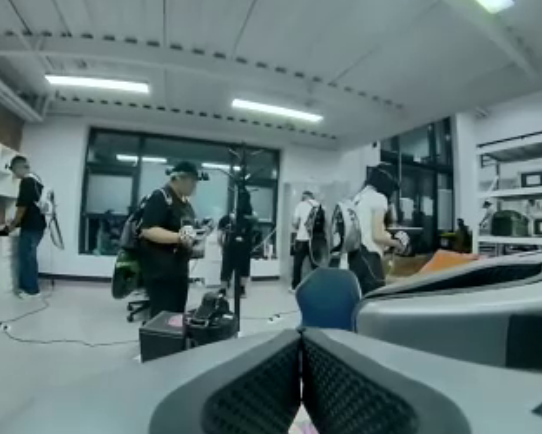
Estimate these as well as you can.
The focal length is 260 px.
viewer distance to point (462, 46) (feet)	6
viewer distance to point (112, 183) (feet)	14
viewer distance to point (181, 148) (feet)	15
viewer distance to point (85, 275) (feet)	13
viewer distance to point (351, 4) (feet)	6
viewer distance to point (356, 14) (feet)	6
